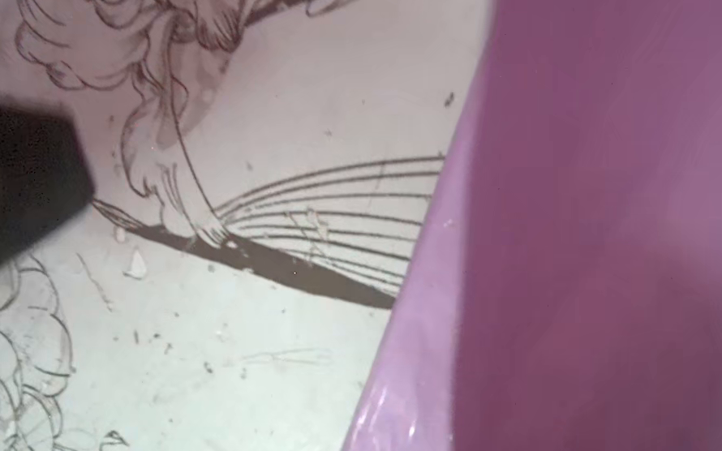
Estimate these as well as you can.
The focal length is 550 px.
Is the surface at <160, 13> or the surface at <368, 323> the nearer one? surface at <368, 323>
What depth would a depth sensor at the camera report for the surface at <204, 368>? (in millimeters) 142
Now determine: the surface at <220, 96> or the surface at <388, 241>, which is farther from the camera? surface at <220, 96>
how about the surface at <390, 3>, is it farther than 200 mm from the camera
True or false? false
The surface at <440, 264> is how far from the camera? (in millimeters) 115
